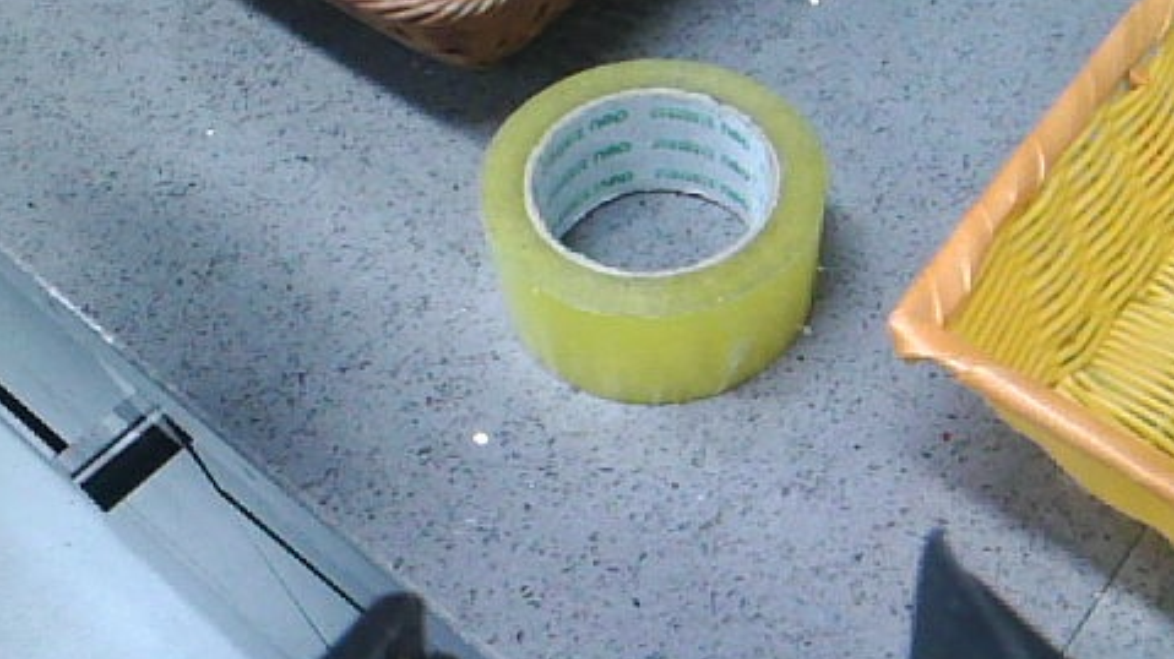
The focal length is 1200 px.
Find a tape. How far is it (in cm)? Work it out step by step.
Location: (640, 126)
Endpoints: (655, 62), (655, 402)
Size in pixels = 402 - 62 = 340 px
Physical size ≈ 11.7 cm
Depth = focal length * physical size / size in pixels = 1200 * 11.7 / 340 = 41.3 cm
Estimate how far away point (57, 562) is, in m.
1.27
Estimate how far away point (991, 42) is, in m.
0.48
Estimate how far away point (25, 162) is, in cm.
46.4
